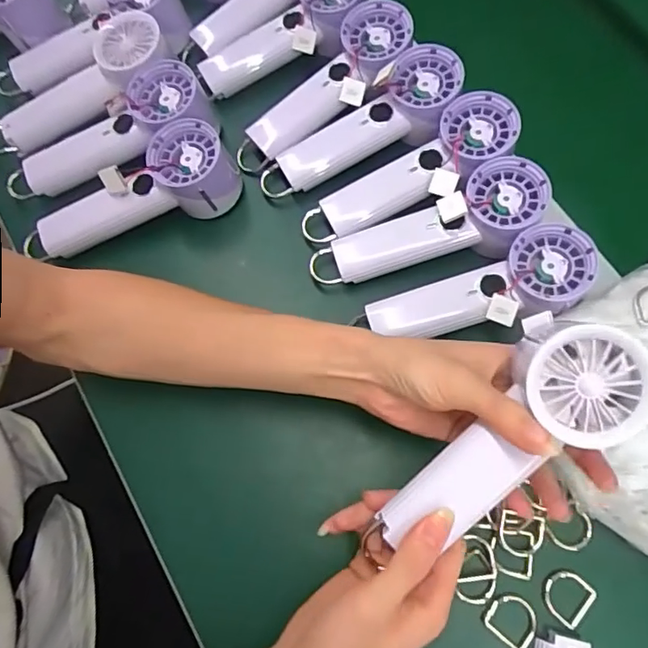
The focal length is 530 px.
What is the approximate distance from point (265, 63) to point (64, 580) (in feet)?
1.644

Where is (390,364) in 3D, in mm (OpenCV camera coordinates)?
(41, 25, 331)

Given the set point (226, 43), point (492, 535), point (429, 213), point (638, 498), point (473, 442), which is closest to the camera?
point (473, 442)

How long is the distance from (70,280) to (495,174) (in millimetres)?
333

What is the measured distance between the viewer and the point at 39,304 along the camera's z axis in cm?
36.6

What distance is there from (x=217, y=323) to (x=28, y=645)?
12.37 inches

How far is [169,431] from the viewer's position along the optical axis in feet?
1.456

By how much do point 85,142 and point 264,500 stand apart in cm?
34.6

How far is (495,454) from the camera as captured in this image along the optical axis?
294 millimetres

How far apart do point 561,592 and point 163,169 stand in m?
0.439

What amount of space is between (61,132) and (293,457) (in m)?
0.354

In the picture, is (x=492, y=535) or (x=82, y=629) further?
(x=82, y=629)

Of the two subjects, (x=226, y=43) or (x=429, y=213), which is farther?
(x=226, y=43)

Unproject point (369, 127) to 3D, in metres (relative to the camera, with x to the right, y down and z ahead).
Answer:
(0.039, -0.170, 0.461)

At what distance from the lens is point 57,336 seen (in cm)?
37.7

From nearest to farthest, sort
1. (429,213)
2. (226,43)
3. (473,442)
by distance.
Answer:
(473,442) < (429,213) < (226,43)

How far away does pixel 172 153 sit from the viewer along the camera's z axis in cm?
44.1

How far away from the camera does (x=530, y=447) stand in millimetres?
270

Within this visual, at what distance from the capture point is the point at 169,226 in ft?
1.568

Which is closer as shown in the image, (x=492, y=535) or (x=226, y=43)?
(x=492, y=535)

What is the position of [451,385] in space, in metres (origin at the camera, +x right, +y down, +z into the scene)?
(0.073, 0.035, 0.307)

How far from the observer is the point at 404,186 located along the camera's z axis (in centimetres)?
44.8

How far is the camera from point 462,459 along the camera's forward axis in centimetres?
30.1
